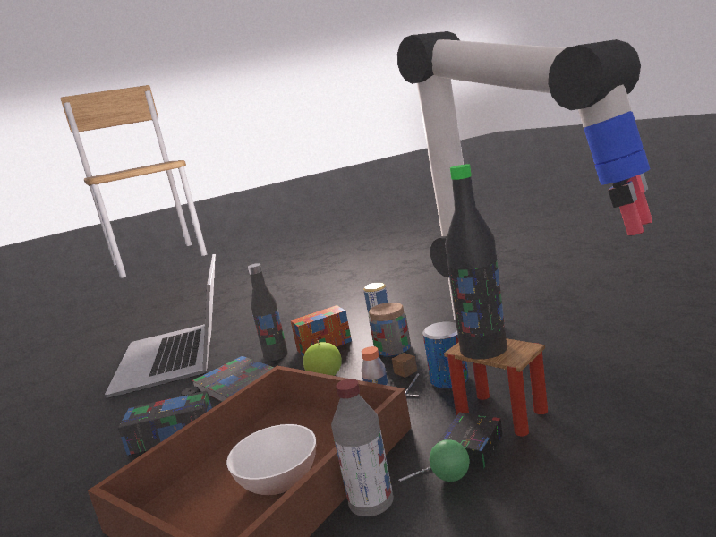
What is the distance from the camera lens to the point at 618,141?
81.8 centimetres

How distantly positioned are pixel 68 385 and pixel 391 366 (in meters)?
0.842

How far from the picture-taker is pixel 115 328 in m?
1.788

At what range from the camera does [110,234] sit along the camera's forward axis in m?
2.473

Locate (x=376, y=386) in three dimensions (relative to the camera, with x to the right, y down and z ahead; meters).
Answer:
(0.031, 0.202, 0.943)

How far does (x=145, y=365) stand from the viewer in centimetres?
139.8

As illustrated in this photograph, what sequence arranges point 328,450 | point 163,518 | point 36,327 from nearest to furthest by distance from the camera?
point 163,518 → point 328,450 → point 36,327

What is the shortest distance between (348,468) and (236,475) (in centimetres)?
17.5

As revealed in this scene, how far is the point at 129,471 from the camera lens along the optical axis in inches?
32.97

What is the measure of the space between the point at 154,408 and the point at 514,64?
89.6 centimetres

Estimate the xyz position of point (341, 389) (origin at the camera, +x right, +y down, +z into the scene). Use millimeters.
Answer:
(-22, 159, 720)

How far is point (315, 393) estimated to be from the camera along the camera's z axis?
1.039 m

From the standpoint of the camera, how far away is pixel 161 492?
88.3 centimetres

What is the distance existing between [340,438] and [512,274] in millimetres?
1015

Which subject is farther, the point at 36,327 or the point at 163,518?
the point at 36,327

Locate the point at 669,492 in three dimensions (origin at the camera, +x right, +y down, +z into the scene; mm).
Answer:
(394, 283, 694)

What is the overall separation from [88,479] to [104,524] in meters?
0.192

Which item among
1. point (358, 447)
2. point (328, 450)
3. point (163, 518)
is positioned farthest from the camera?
point (328, 450)

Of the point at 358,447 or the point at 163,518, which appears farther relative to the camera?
the point at 163,518

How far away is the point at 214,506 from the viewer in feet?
2.711

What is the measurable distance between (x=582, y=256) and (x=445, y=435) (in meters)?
1.002

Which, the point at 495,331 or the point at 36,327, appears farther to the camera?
the point at 36,327

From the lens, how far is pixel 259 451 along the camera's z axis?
0.895 m
